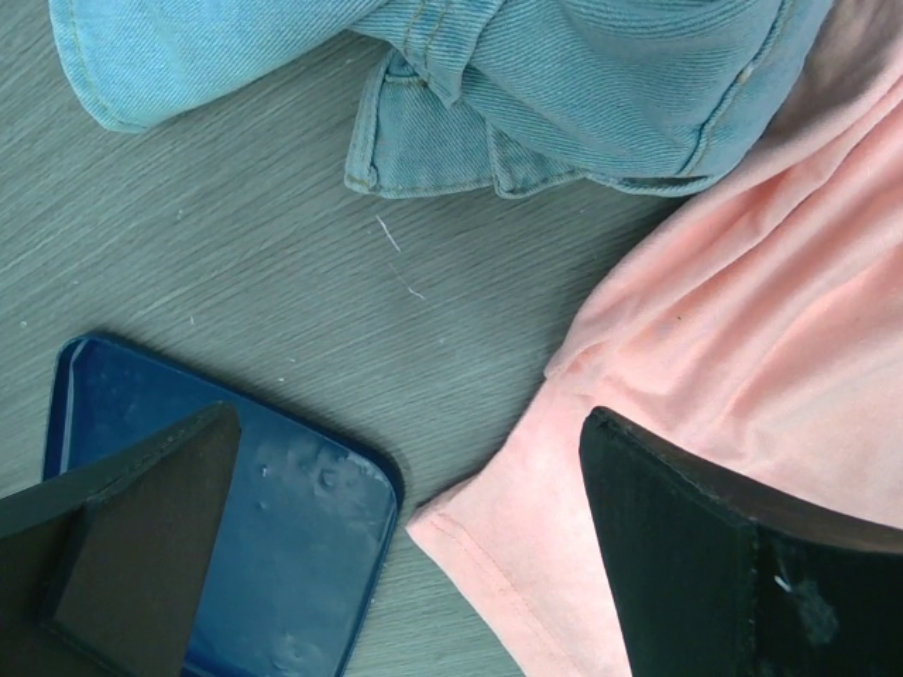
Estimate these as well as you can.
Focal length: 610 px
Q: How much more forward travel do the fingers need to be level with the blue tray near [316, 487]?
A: 52 mm
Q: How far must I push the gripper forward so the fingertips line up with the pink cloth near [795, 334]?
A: 54 mm
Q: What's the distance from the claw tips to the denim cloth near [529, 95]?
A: 89 mm
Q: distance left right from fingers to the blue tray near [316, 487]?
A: left: 44 mm
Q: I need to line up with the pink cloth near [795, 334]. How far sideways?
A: right: 134 mm
